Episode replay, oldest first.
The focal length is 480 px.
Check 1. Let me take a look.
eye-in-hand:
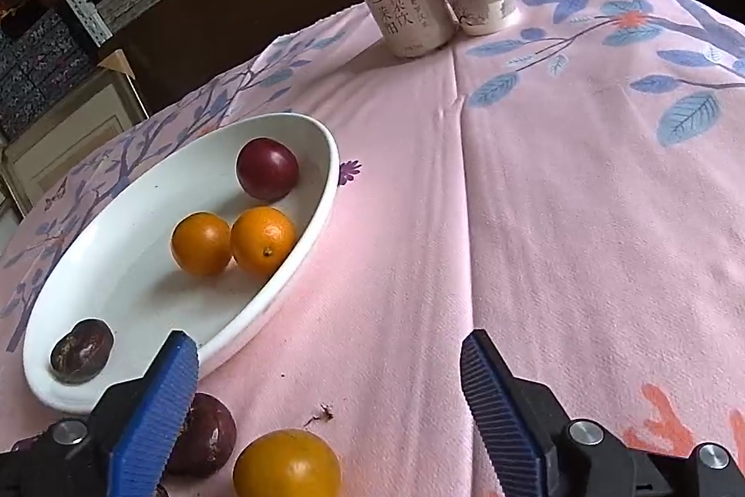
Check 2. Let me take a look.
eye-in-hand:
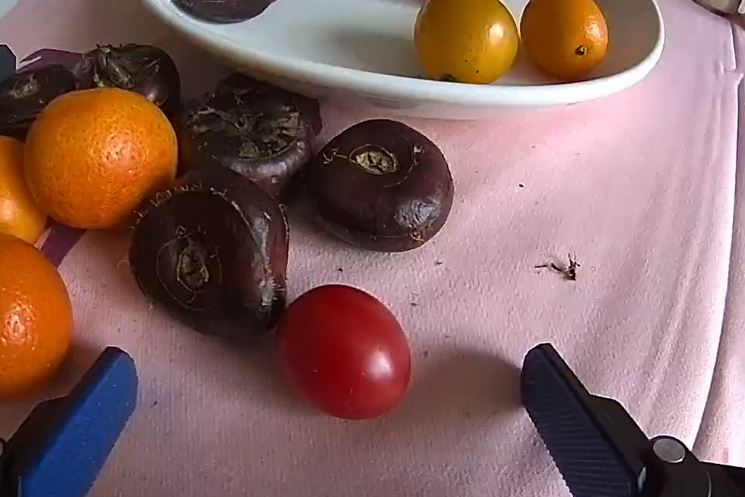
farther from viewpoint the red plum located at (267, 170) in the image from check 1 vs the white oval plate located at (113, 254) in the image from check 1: white oval plate
